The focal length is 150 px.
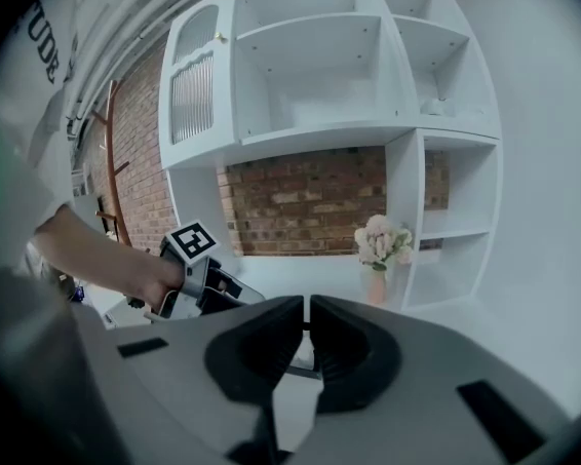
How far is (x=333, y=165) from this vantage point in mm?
571

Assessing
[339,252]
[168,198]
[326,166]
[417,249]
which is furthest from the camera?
[168,198]

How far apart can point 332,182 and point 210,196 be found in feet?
1.66

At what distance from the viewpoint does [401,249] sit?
293mm

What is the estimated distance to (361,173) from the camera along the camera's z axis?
0.55m

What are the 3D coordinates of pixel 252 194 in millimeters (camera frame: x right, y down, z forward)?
(-181, -175, 704)

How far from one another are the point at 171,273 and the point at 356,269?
58.7cm

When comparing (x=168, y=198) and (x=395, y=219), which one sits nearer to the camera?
(x=395, y=219)

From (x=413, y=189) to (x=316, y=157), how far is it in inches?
15.54

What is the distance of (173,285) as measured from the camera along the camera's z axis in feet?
0.63

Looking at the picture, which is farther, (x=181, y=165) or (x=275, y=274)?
(x=275, y=274)

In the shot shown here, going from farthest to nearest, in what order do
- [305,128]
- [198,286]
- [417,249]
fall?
[417,249]
[305,128]
[198,286]

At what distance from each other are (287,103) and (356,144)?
29.6 cm

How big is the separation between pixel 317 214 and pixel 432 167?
0.54 m

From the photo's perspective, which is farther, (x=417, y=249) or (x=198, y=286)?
(x=417, y=249)

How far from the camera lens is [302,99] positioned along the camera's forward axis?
1.450ft

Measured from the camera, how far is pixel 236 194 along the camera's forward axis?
2.380 feet

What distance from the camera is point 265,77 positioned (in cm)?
41.6

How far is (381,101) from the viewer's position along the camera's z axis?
32.3 cm

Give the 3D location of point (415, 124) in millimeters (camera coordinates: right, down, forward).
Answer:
(260, -226, 221)

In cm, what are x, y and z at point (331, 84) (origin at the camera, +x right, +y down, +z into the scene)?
(13.1, -52.0, 39.7)

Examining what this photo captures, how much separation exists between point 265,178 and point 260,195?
84mm

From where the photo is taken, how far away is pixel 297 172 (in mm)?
618
